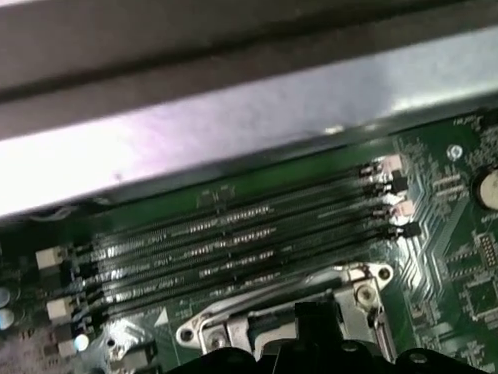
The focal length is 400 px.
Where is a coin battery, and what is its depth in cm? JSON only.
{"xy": [494, 189], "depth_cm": 19.2}
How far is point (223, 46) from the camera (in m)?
0.038
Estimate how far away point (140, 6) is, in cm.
3.6
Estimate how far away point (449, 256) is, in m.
0.193
